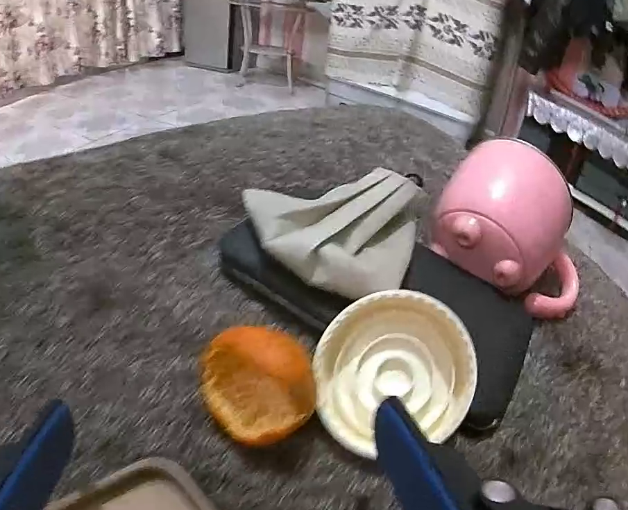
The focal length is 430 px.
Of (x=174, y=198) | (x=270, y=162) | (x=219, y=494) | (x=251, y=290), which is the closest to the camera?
(x=219, y=494)

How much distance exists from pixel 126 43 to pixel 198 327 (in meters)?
2.682

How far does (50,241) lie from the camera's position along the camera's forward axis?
19.3 centimetres

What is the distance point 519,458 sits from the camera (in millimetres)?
152

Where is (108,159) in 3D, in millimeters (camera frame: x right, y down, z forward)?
(-130, -65, 251)

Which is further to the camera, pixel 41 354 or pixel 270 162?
pixel 270 162

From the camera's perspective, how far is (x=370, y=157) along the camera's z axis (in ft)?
1.021

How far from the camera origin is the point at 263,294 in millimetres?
196

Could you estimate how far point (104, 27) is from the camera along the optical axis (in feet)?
6.726

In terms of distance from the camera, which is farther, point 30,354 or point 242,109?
point 242,109

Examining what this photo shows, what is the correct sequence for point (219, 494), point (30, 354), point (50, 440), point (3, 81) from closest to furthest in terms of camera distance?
point (50, 440) < point (219, 494) < point (30, 354) < point (3, 81)

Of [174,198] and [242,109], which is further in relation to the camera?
[242,109]

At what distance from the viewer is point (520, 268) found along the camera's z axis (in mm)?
203

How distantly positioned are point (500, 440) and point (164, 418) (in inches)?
5.44

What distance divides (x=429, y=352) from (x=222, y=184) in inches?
6.25

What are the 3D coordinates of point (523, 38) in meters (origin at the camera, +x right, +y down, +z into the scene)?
(0.910, -0.886, 1.457)

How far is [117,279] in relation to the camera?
0.609 feet

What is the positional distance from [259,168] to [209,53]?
8.291 ft

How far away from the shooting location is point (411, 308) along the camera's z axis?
156 millimetres

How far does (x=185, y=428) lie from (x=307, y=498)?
2.00 inches

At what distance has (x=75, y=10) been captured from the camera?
1.843 m

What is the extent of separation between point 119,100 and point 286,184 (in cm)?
196.6

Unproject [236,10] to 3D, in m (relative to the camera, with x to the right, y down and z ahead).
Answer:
(-0.383, -1.457, 2.224)
